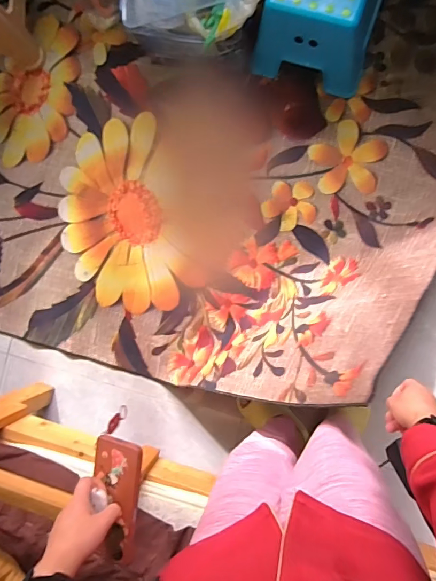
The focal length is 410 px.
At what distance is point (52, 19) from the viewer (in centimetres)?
127.7

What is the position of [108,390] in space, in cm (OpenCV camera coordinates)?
(-34.3, 31.5, 131.4)

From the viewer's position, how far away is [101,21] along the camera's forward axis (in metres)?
1.27

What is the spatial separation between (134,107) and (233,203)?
0.45 meters

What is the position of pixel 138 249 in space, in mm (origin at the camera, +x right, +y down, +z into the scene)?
(-247, -129, 1290)

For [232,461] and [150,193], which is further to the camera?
[150,193]

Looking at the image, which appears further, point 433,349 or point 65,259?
point 65,259

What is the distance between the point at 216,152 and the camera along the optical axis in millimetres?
1227

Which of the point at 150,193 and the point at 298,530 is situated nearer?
the point at 298,530

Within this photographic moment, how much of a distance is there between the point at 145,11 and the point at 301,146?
0.55 metres

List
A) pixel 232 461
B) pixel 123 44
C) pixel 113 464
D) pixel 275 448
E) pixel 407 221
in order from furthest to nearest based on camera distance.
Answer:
1. pixel 123 44
2. pixel 407 221
3. pixel 275 448
4. pixel 232 461
5. pixel 113 464

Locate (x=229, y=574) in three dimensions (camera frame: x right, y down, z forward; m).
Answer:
(0.012, 0.286, 0.417)

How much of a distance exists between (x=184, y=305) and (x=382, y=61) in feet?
3.06

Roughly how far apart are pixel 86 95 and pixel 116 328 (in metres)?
0.74

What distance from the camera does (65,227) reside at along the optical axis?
131.3 centimetres

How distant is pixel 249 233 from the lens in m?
1.20

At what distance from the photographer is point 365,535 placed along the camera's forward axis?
44.8 centimetres

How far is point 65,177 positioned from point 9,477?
34.39 inches

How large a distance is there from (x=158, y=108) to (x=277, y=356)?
84.6cm

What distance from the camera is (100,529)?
0.51 m

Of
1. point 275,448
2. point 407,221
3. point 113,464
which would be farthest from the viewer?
point 407,221

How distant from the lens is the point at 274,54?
110.5cm

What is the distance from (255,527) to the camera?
0.47 m
